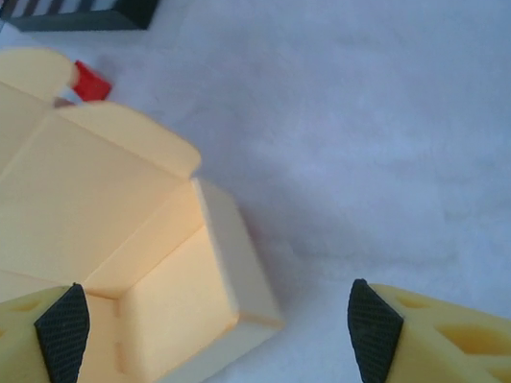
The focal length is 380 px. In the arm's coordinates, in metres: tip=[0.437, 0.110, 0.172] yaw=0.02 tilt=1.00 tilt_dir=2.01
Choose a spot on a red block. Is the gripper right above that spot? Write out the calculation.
Red block: pixel (89, 82)
Where the gripper would land: (364, 318)
Gap right in the picture ≈ -0.250 m
Gap up in the picture ≈ 0.249 m
Picture right, in the arm's axes = (cos(yaw), sin(yaw)) = (cos(0.02), sin(0.02)) = (1.000, 0.020)
Picture up, in the arm's axes = (-sin(yaw), cos(yaw)) = (-0.020, 1.000)
Move = gap right × picture right + gap up × picture up = -0.250 × (1.000, 0.020) + 0.249 × (-0.020, 1.000) = (-0.255, 0.244) m
Goal = tip + move = (0.437, 0.110) + (-0.255, 0.244) = (0.182, 0.354) m
Length of the move = √((-0.255)² + 0.244²) = 0.353 m
Lined up (within 0.02 m)? 0.353 ≥ 0.02, so no
